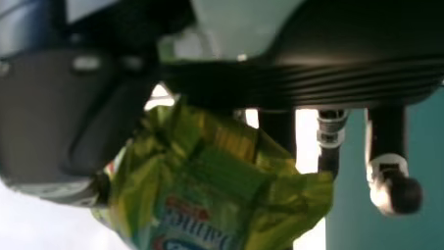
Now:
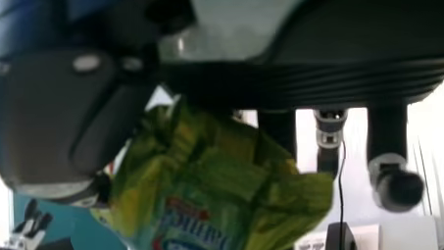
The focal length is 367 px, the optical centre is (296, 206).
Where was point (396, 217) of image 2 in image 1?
out of view
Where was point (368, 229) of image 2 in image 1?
out of view
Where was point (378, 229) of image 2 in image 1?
out of view
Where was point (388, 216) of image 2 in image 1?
out of view
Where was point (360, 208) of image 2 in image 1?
out of view
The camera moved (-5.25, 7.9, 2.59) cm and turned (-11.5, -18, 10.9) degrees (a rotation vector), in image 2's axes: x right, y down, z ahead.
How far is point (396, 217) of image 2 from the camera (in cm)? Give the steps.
In image 1: out of view, so can't triangulate
Depth: about 60.5 cm
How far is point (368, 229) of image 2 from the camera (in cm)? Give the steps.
In image 1: out of view, so can't triangulate
Depth: about 59.6 cm
